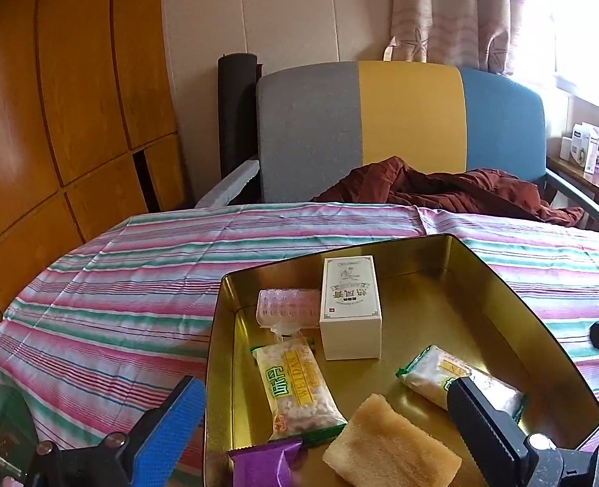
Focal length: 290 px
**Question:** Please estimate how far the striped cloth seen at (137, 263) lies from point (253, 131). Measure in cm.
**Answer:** Around 81.2 cm, point to point.

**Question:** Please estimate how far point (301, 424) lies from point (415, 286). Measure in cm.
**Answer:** Around 21.7 cm, point to point.

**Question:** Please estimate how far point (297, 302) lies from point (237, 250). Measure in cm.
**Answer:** Around 21.1 cm, point to point.

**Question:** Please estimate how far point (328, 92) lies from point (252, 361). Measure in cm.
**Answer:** Around 97.8 cm, point to point.

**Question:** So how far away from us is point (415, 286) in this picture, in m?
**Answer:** It's about 0.327 m away.

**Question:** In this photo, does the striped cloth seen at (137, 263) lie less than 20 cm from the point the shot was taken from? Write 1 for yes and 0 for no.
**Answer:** 0

